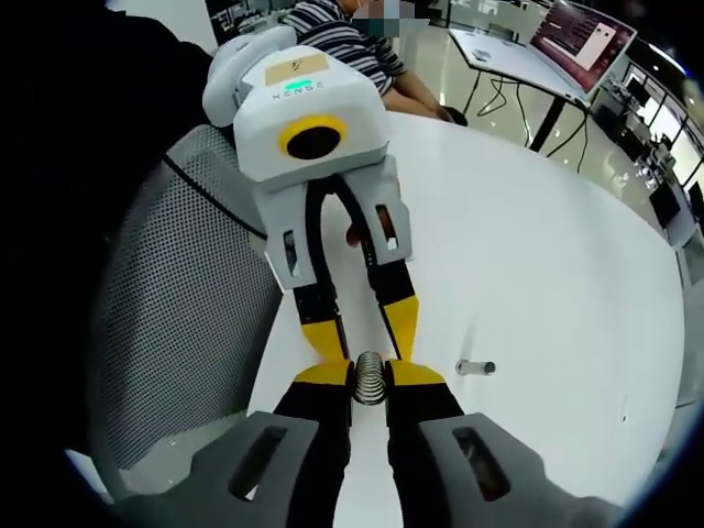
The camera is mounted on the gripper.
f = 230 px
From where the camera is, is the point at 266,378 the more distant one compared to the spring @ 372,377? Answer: Yes
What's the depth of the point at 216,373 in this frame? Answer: 7.7 inches
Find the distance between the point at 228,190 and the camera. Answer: 7.2 inches
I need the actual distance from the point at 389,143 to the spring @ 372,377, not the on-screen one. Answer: 13.4 inches
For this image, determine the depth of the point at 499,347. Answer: 8.0 inches
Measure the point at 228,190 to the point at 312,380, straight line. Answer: 7.1 inches
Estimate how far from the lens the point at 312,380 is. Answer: 3.3 inches
